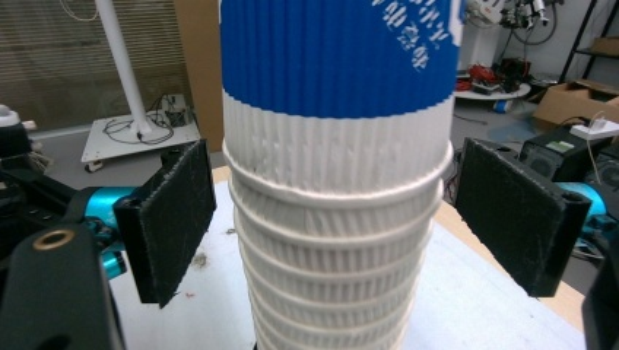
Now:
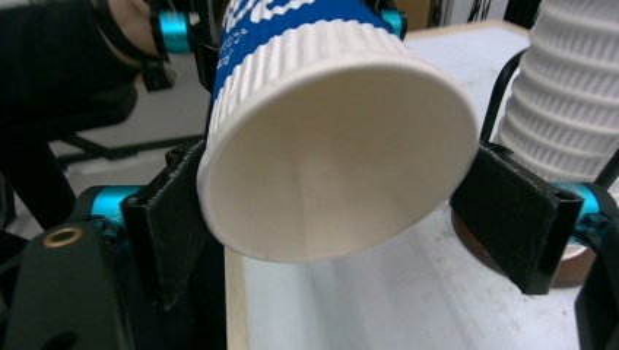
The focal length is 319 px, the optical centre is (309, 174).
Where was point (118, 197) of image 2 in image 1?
on the gripper
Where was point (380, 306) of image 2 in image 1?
out of view
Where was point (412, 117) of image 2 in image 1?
out of view
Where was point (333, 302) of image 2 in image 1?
out of view
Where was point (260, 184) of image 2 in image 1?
out of view
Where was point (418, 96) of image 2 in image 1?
out of view
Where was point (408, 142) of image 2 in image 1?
out of view
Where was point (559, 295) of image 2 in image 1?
out of view
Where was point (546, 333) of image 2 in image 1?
out of view
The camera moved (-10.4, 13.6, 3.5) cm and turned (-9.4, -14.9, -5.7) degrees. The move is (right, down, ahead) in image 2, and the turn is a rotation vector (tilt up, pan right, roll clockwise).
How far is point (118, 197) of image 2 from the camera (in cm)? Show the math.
In image 1: it moves with the camera, so can't triangulate
Depth by eye ≈ 8.1 cm
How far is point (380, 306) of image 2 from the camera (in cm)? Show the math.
In image 1: out of view, so can't triangulate
Depth by eye ≈ 21.3 cm
